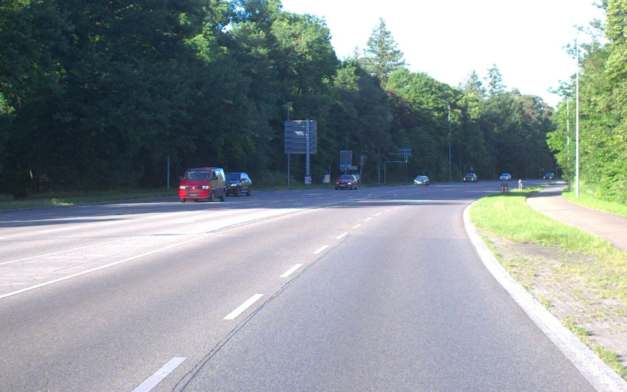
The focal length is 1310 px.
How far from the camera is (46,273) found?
799 inches

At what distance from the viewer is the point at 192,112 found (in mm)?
78464

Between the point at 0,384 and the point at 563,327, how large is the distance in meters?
6.71

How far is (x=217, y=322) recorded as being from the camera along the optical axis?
14177 mm

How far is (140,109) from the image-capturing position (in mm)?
75825

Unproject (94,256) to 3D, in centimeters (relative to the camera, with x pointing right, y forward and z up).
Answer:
(-416, 2488, -115)

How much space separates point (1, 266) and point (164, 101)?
190ft

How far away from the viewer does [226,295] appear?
1724 centimetres

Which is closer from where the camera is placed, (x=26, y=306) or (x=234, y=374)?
(x=234, y=374)

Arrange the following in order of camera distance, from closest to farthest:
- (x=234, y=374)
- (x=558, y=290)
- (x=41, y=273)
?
(x=234, y=374) → (x=558, y=290) → (x=41, y=273)

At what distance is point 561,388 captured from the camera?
1010cm

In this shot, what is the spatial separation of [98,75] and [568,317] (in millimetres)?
63069

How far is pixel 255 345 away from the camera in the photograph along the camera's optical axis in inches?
483

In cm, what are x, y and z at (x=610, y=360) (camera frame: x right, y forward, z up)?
(263, 1160, -144)

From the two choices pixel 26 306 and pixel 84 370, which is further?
pixel 26 306

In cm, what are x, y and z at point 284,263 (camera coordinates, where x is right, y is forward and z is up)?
(-52, 2336, -120)

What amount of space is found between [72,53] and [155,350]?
6563cm

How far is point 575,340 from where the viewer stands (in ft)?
43.0

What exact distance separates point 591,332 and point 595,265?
11.9 metres

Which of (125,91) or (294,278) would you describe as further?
(125,91)

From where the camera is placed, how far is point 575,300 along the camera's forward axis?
1763 cm

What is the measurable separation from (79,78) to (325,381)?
67971 mm

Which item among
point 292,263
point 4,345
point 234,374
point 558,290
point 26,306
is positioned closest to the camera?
point 234,374
